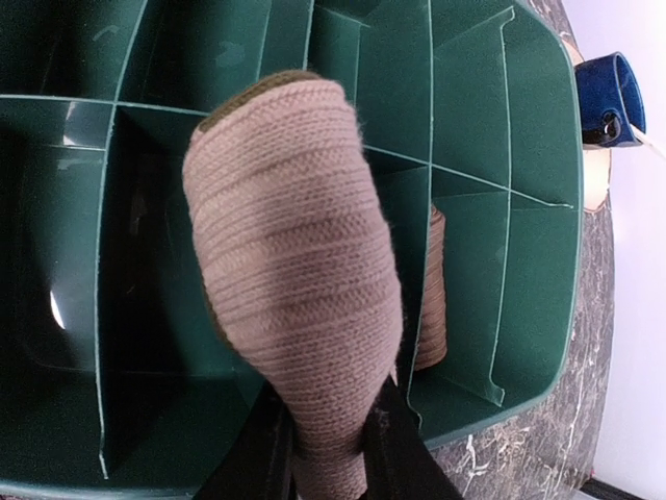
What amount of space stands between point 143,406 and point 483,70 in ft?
0.808

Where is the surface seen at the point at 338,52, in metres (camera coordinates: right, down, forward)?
(0.010, -0.119, 0.191)

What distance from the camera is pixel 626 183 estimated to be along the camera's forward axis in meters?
0.382

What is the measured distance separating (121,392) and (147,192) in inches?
3.63

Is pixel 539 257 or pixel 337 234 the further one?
pixel 539 257

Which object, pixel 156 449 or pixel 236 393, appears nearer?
pixel 156 449

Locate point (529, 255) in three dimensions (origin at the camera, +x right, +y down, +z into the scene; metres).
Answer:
(0.126, 0.003, 0.193)

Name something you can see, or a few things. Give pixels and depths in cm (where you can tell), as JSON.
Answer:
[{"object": "sock roll", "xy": [298, 271], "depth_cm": 6.2}, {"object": "tan strip", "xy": [432, 293]}, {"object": "tray", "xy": [490, 261], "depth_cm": 16.8}]

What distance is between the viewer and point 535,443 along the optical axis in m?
0.337

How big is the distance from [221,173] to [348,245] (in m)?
0.027

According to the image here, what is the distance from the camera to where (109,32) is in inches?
5.28

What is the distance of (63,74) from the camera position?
12.7 centimetres

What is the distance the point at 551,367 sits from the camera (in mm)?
172

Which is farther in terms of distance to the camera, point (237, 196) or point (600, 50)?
point (600, 50)

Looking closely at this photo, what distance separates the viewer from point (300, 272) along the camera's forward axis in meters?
0.062

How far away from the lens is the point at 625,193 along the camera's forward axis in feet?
1.273

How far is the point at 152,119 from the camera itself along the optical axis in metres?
0.108

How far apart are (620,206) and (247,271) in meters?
0.574
